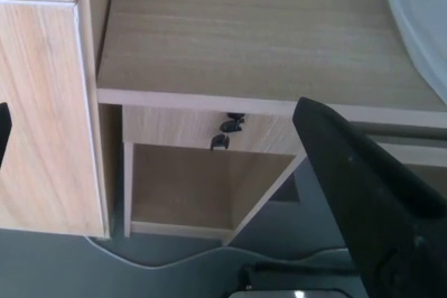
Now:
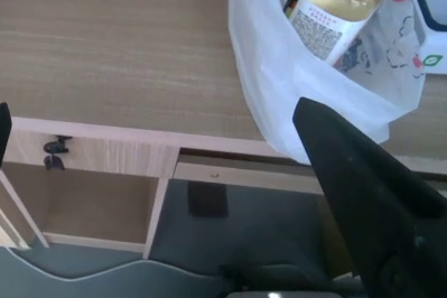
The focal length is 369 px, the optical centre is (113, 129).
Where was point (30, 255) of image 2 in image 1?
[111, 245]
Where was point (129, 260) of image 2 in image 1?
[208, 247]
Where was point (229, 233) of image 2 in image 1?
[303, 218]
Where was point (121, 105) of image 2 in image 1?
[304, 83]
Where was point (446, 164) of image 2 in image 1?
out of view
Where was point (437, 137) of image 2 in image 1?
out of view
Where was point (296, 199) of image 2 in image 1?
hidden
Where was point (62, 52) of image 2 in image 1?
[228, 34]
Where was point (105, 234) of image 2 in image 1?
[193, 221]
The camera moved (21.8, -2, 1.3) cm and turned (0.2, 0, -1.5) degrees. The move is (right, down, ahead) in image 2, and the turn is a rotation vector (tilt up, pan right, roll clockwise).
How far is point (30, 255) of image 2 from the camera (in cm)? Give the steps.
In image 1: (111, 245)
Lens distortion: small
With the camera's turn undone = (111, 245) rotated by (-0.2, 0, 1.5) degrees = (108, 246)
Disparity in x = 108 - 30 = 78 px
Pixels from centre = 108 - 113 = -5 px
Depth = (focal length * move right - pixels from centre * move ahead) / disparity = (369 * 21.8 - (-5) * 1.3) / 78 = (8044.2 - (-6.5)) / 78 = 8050.7 / 78 = 103.2 cm
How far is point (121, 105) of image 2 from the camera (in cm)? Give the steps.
In image 1: (304, 83)
Lens distortion: small
With the camera's turn undone = (304, 83) rotated by (-0.2, 0, 1.5) degrees = (305, 89)
Disparity in x = 305 - 121 = 184 px
Pixels from centre = 305 - 113 = 192 px
Depth = (focal length * move right - pixels from centre * move ahead) / disparity = (369 * 21.8 - 192 * 1.3) / 184 = (8044.2 - 249.6) / 184 = 7794.6 / 184 = 42.4 cm
